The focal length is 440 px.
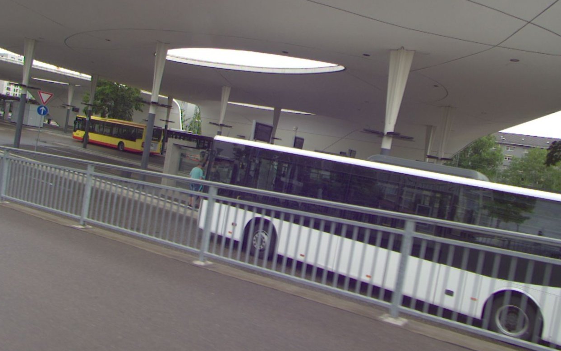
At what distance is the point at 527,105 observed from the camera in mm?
20017

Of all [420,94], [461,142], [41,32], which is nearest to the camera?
[420,94]

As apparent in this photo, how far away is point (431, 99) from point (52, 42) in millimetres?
21689

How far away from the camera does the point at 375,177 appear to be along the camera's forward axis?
1066cm

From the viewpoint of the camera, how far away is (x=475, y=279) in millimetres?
9189

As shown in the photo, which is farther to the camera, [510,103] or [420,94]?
[420,94]

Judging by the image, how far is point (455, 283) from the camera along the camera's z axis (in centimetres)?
946

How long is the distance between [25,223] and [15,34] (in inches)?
916

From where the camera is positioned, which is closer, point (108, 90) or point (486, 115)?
point (486, 115)

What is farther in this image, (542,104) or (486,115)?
(486,115)

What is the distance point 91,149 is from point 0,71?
87.5ft

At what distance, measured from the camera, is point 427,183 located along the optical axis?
1003 centimetres

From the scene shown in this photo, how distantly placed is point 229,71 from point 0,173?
21.6 meters

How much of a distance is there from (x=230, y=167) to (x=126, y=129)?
123 ft

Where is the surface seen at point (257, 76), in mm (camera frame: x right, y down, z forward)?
(-1452, -6072, 28321)

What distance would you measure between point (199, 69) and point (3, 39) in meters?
12.5

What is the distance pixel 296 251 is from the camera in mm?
11523

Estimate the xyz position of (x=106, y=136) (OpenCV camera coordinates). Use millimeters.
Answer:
(-19094, -4194, 49177)

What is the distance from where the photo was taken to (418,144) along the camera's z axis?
44.9m

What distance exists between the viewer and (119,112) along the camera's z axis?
173ft

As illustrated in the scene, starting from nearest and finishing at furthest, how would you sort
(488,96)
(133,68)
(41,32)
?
(488,96), (41,32), (133,68)

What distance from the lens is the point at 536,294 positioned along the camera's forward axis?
8684 millimetres

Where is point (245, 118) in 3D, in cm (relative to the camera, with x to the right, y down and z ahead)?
(-451, -703, 5688)
